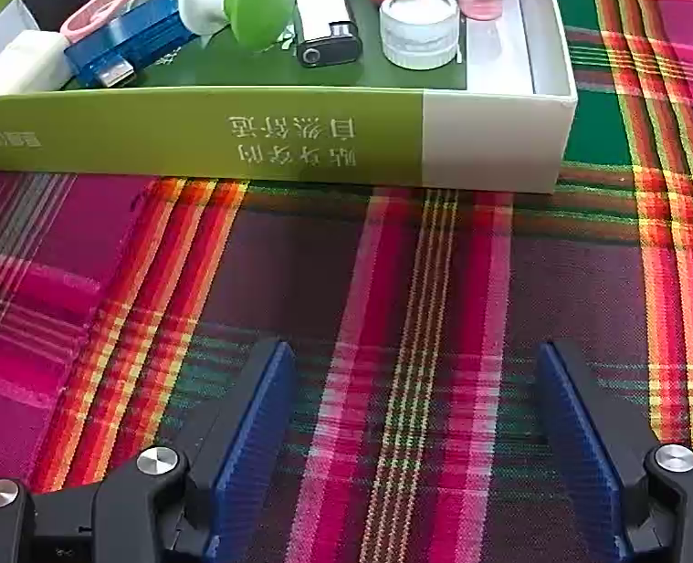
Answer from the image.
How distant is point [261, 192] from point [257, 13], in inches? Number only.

2.6

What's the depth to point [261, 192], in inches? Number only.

6.2

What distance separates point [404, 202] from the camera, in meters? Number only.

0.151

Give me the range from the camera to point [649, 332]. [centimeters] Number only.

12.3

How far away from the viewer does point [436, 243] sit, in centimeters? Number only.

14.3

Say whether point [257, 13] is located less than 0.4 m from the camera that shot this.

yes

